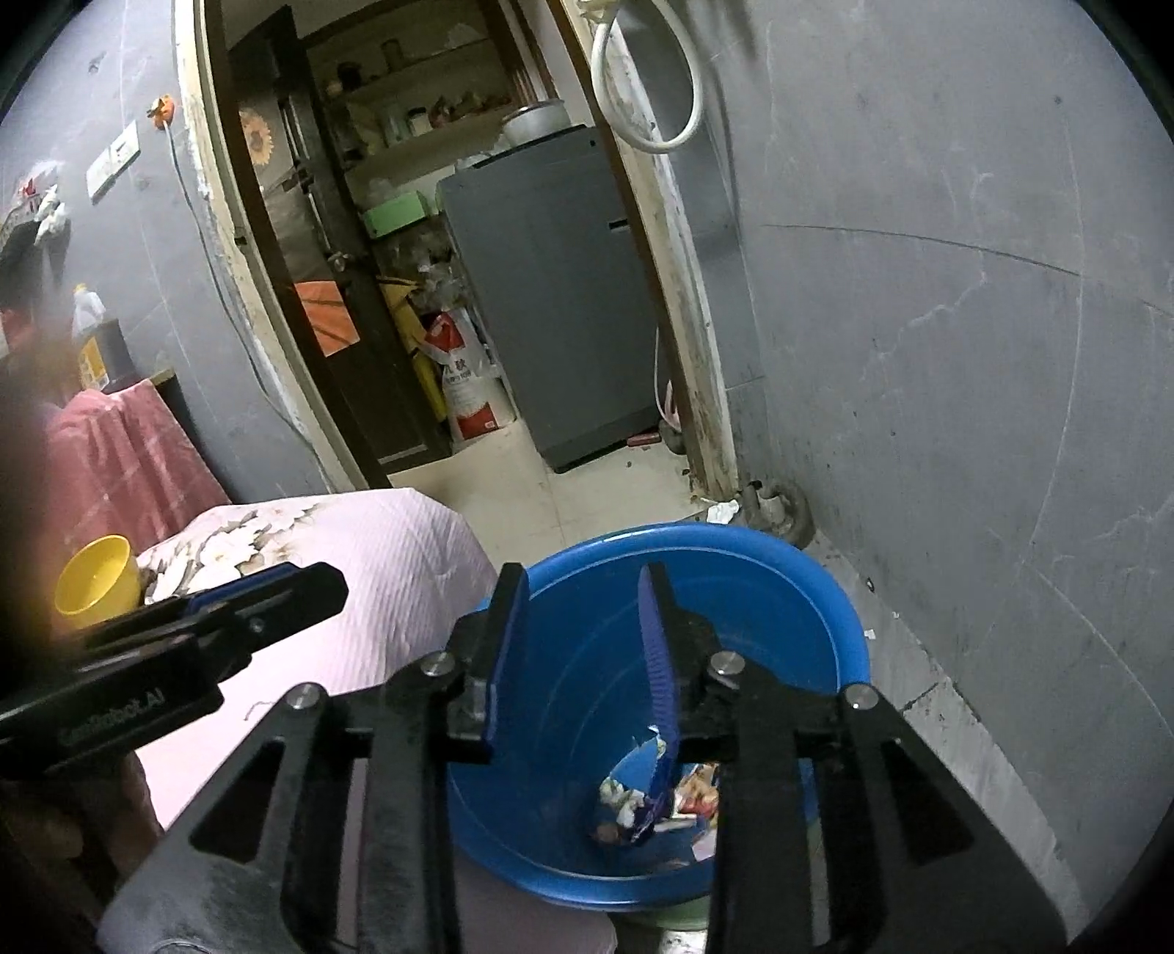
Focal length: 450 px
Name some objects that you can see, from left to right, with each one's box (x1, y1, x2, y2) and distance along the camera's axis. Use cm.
- pink tablecloth: [139, 489, 616, 954]; 31.9 cm
- dark wooden door: [230, 7, 451, 473]; 120.6 cm
- green plastic box: [363, 191, 428, 238]; 149.8 cm
- white red plastic bag: [420, 308, 515, 440]; 165.6 cm
- blue plastic basin: [449, 523, 869, 911]; 24.5 cm
- silver metal pot: [503, 99, 572, 147]; 95.2 cm

